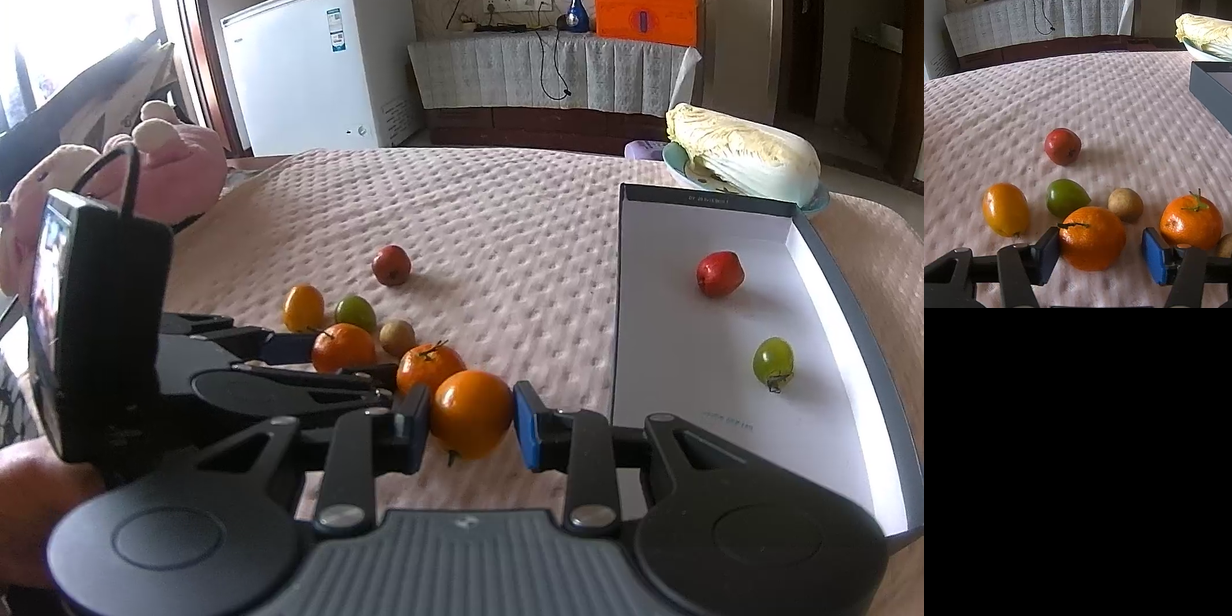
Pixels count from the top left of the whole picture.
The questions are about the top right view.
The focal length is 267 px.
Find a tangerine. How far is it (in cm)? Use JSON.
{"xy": [1092, 238], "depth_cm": 13.9}
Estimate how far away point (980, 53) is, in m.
1.534
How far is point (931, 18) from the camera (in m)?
1.269
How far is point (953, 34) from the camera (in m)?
1.392
